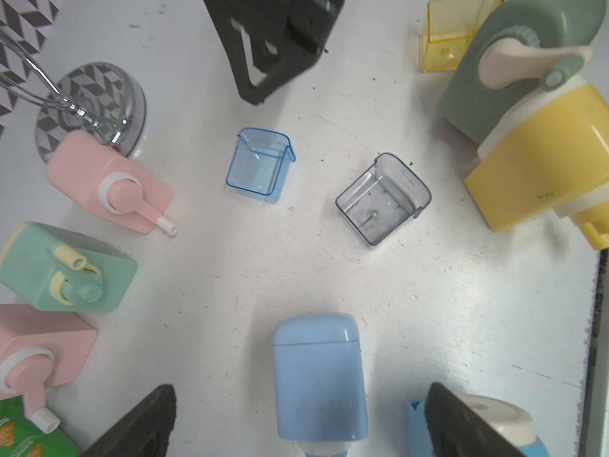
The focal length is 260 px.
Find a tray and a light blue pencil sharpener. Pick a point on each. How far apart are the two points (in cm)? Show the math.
Tray: pixel (261, 163), depth ≈ 27.0 cm
Light blue pencil sharpener: pixel (320, 375), depth ≈ 14.4 cm
Offset in the image plane ≈ 15.2 cm
Depth offset = 27.0 - 14.4 = 12.6 cm
Distance = √(offset in the image plane² + depth offset²) = √(15.2² + 12.6²) = 19.7 cm
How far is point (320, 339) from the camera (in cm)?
14.7
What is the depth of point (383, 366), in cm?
20.8
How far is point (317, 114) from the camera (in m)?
0.266
